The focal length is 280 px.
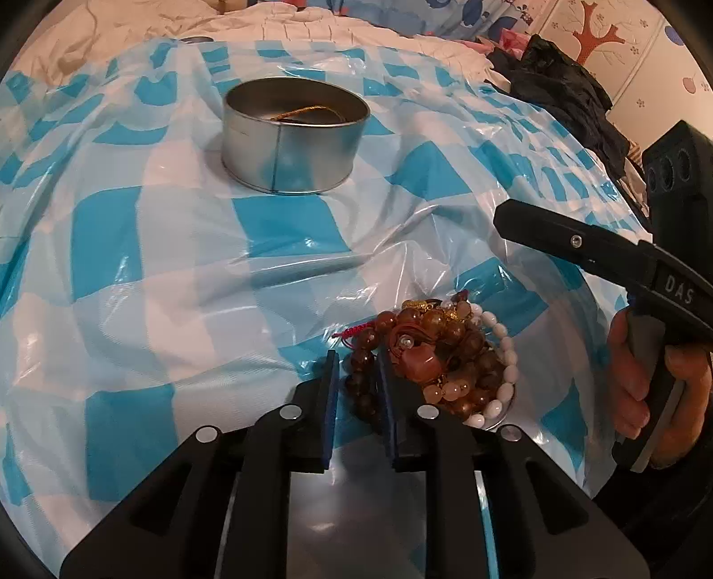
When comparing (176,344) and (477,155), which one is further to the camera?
(477,155)

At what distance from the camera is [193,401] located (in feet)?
0.29

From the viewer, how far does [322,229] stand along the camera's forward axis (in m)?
0.15

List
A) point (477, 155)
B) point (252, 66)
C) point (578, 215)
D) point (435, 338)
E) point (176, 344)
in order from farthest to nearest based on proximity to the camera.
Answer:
point (578, 215) → point (252, 66) → point (477, 155) → point (435, 338) → point (176, 344)

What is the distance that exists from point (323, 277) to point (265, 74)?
0.892 feet

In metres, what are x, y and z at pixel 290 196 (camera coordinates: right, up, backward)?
(-0.041, 0.057, -0.159)

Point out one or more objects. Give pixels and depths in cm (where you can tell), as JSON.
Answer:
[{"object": "white bead bracelet", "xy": [511, 374]}, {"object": "gold chain", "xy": [303, 111]}, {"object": "round metal tin", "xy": [295, 135], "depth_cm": 12.7}, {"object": "checked plastic sheet", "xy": [155, 249], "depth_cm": 10.5}]

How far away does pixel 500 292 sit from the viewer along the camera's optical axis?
0.542 ft

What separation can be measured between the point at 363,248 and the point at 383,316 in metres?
0.04

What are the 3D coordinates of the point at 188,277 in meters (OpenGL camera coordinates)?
(-0.077, 0.006, -0.110)

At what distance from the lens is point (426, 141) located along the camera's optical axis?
0.19 metres

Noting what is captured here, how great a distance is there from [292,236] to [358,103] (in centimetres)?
11.7

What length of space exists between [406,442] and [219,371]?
77 millimetres

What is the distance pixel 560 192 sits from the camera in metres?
0.30

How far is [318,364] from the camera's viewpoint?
0.12 metres

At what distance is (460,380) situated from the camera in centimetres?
11.5

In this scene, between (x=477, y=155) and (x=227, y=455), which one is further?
(x=477, y=155)

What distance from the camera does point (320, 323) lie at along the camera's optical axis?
5.01 inches
